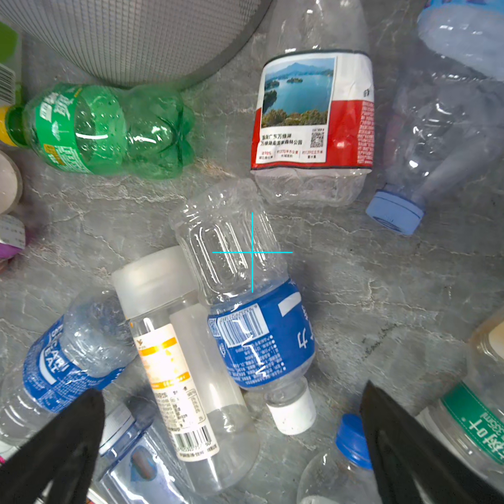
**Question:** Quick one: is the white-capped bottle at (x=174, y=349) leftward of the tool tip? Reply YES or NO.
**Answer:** YES

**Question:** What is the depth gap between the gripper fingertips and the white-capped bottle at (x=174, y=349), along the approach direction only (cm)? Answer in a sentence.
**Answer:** For the fingertips to be even with the white-capped bottle at (x=174, y=349), the arm must advance 7.7 cm.

